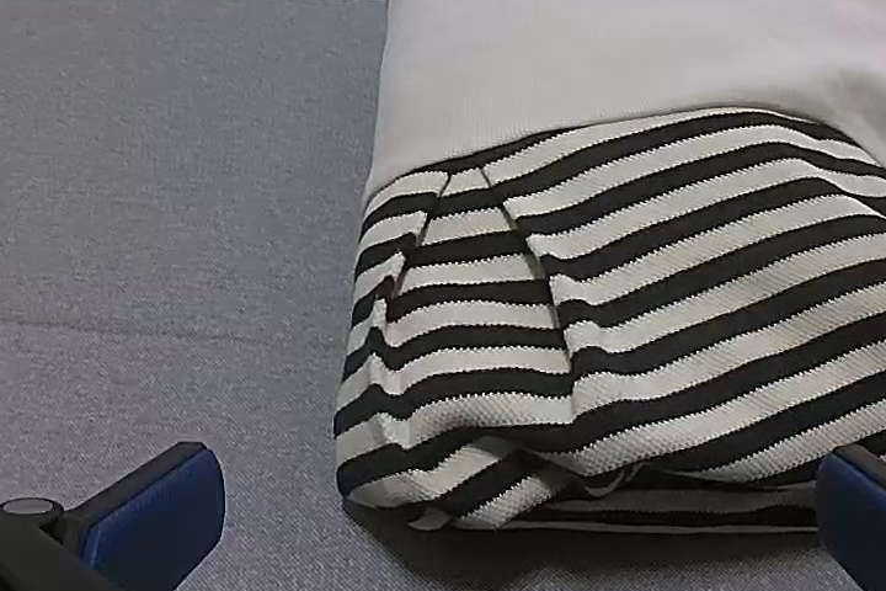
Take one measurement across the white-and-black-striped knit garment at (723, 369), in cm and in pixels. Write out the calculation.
Physical span ~ 13.2 cm
Edges: (674, 114), (754, 529)
Span in the image = sqrt((754 - 674)**2 + (529 - 114)**2) = 423 px
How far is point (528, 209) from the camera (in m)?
0.263
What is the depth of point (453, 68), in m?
0.305
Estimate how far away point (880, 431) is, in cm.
24.1
